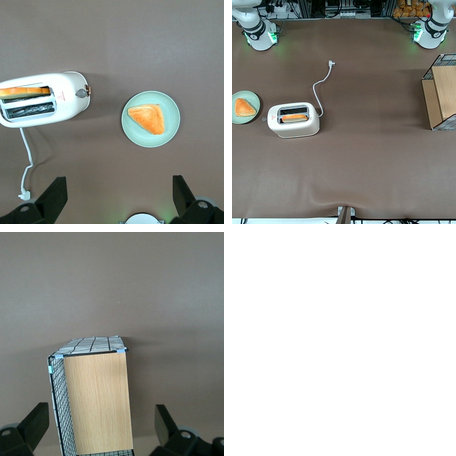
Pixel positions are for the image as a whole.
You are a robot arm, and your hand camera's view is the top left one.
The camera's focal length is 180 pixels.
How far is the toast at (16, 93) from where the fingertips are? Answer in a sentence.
The fingertips are 351 mm from the toast at (16, 93).

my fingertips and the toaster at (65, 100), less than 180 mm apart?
No

